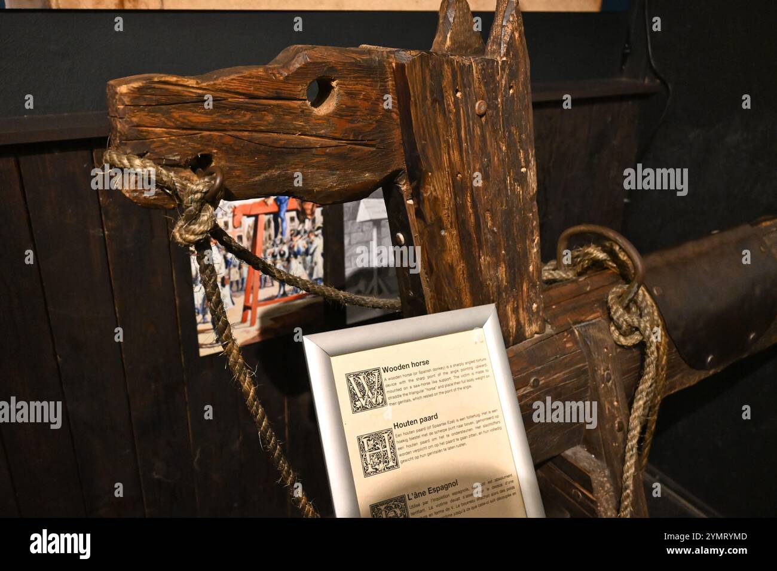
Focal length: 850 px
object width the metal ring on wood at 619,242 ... 0.5 ft
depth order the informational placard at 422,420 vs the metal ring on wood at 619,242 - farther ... the metal ring on wood
